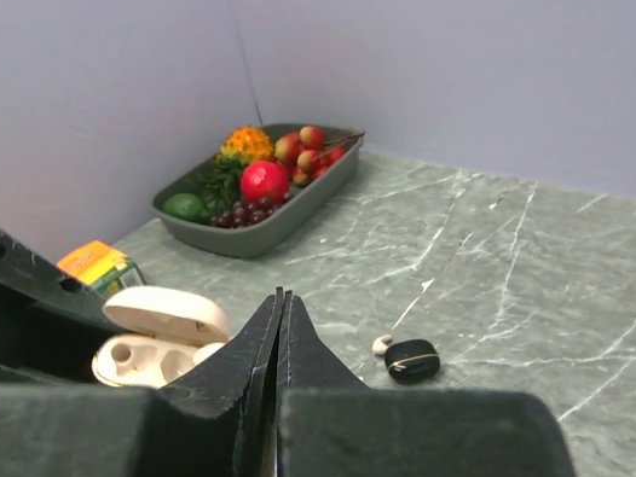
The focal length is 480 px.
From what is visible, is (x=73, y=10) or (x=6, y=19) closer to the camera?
(x=6, y=19)

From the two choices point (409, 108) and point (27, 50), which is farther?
point (409, 108)

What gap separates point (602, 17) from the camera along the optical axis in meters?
0.574

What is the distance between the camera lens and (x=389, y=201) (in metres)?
0.764

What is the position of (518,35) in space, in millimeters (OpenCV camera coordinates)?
(265, -270, 642)

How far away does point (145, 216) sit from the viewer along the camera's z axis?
34.36 inches

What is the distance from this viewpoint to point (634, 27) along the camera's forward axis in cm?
56.2

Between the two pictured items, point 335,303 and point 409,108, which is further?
point 409,108

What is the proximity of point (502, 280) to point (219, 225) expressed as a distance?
0.394 meters

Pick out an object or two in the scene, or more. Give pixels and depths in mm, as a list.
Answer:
- tray (255,245): 669 mm
- open case (152,338): 192 mm
- black case (412,360): 470 mm

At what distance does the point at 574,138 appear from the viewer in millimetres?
675

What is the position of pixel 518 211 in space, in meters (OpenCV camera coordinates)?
(0.283, -0.038, 0.684)

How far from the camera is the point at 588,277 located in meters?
0.558

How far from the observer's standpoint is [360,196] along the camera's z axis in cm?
78.9

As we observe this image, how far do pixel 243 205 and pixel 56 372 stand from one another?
0.518 meters

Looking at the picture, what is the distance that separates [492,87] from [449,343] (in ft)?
1.316

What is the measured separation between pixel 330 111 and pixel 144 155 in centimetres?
35.6

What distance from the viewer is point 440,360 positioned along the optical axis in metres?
0.494
